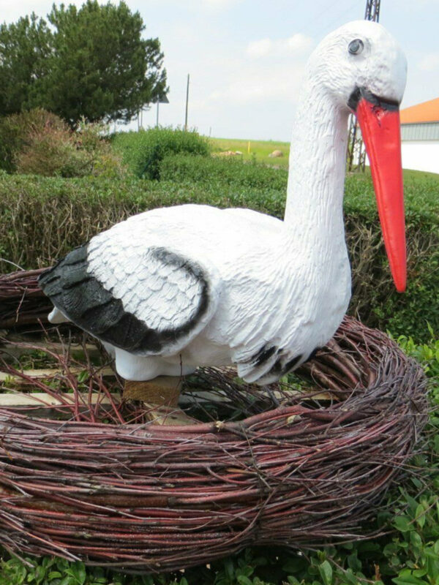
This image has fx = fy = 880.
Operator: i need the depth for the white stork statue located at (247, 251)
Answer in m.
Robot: 1.47
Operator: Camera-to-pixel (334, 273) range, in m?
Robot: 1.47
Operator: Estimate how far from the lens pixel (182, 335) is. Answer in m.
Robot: 1.45
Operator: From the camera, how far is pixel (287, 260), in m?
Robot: 1.45
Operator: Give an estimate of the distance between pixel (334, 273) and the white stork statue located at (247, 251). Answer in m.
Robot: 0.15
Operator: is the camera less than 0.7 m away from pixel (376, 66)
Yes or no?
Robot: No
